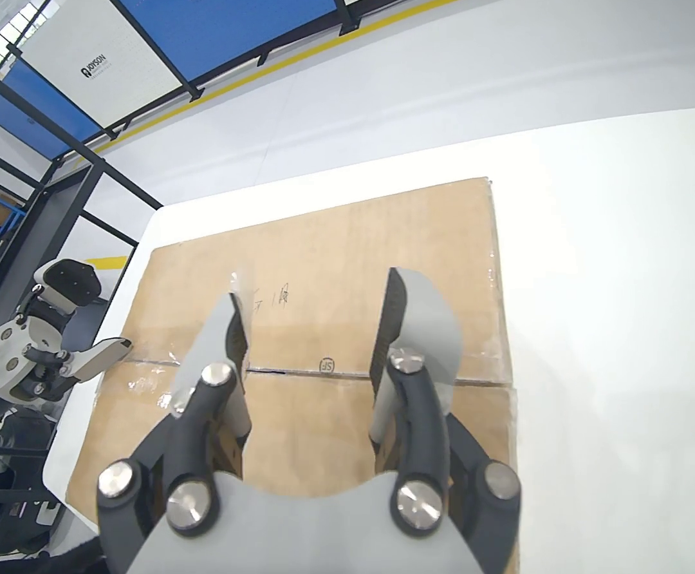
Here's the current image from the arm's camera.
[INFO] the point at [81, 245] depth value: 88.2 inches.
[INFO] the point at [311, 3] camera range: 75.5 inches.
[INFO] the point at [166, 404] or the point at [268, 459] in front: The point at [268, 459].
